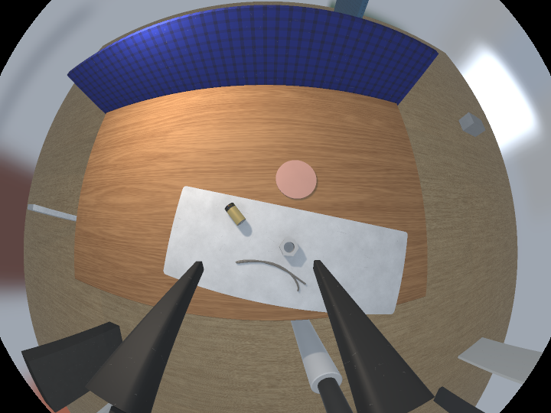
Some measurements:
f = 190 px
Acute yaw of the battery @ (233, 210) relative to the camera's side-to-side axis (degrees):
51
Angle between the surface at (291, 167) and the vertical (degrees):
90
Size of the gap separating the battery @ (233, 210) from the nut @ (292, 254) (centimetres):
10
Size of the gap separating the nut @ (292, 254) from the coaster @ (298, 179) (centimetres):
10
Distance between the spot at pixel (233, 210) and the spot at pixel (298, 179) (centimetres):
18
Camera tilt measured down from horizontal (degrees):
78
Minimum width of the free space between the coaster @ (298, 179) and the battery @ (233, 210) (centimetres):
11
